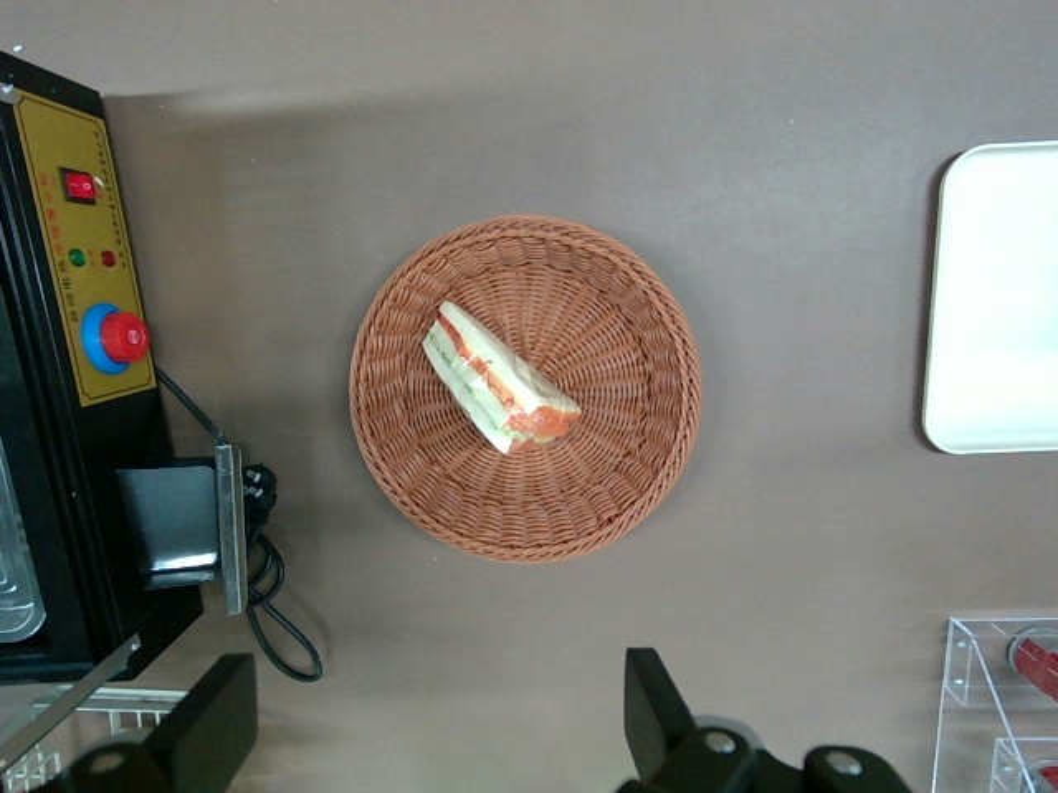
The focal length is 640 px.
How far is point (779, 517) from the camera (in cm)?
60.8
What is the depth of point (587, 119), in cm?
54.3
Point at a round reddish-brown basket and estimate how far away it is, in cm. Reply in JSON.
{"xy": [556, 288], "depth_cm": 55.7}
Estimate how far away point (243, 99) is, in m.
0.549
